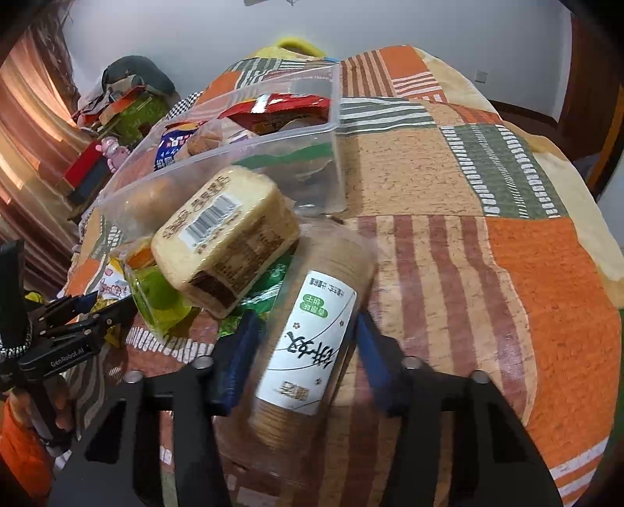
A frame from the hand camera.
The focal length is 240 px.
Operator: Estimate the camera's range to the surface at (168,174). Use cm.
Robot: approximately 15.0 centimetres
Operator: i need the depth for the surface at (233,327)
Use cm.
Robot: approximately 13.2 centimetres
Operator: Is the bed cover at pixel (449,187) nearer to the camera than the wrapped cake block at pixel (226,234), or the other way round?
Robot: the wrapped cake block
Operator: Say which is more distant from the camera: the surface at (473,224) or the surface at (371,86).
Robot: the surface at (371,86)
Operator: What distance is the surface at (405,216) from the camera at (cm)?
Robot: approximately 15.3 centimetres
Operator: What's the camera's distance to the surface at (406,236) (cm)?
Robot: approximately 14.6 centimetres
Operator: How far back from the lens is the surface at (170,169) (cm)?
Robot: approximately 14.6 centimetres
